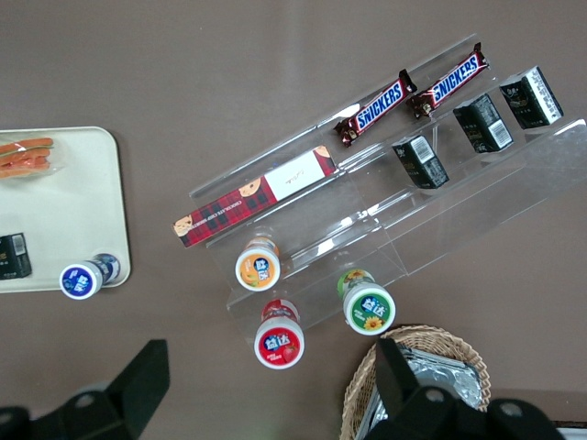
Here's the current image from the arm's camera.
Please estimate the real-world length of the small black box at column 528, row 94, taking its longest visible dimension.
That's around 0.075 meters.

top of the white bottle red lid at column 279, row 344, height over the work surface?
It reaches 0.233 meters.

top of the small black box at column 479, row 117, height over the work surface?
It reaches 0.144 meters.

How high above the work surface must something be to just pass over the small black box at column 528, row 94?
It reaches 0.144 meters.

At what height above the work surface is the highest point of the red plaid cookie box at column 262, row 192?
Its top is 0.113 meters up.

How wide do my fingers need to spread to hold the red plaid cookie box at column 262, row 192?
I'd put it at 0.041 meters.

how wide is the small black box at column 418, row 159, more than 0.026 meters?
yes

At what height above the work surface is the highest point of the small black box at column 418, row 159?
Its top is 0.145 meters up.

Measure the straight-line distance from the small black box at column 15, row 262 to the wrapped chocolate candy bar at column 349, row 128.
It comes to 0.577 meters.

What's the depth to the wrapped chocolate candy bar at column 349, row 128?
0.538 meters, roughly.

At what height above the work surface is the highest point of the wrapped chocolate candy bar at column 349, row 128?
It reaches 0.051 meters.

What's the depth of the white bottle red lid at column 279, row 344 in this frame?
Around 0.382 meters.

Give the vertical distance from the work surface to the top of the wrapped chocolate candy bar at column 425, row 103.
It reaches 0.049 meters.

